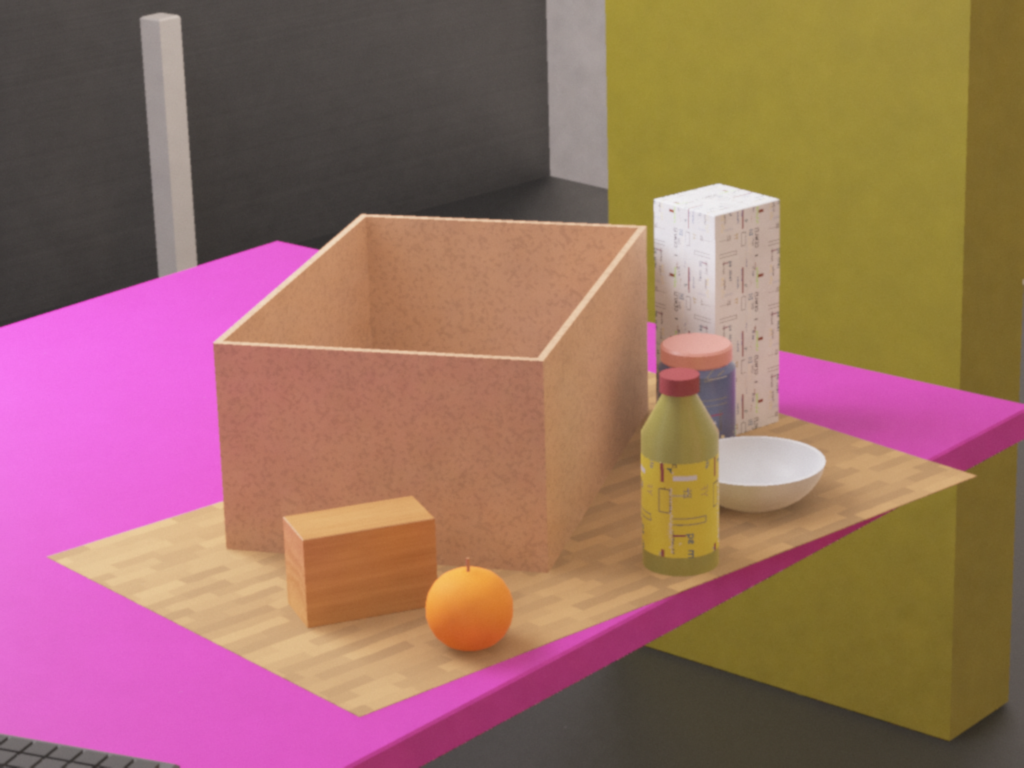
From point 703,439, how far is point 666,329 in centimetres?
33.6

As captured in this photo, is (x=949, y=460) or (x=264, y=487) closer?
(x=264, y=487)

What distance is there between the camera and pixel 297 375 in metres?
2.019

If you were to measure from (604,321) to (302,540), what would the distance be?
1.242 ft

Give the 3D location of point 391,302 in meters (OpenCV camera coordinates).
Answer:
(-0.109, -0.073, 2.390)

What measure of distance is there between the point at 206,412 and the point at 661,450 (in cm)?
57.1

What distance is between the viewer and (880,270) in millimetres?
3372

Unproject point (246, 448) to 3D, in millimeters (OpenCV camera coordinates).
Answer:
(-205, 50, 2050)

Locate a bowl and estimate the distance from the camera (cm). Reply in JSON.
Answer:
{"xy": [766, 472], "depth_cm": 218.1}

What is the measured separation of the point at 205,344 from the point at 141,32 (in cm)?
284.5

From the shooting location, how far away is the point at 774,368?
7.574ft

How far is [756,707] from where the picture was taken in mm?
3618

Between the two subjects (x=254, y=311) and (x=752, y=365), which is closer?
(x=254, y=311)

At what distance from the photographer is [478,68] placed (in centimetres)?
619.0

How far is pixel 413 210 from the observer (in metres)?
6.144

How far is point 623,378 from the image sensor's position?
225.3 centimetres

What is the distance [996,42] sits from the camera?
127.90 inches

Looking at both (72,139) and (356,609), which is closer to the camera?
(356,609)

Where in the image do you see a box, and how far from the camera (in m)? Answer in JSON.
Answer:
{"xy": [723, 285], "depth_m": 2.245}
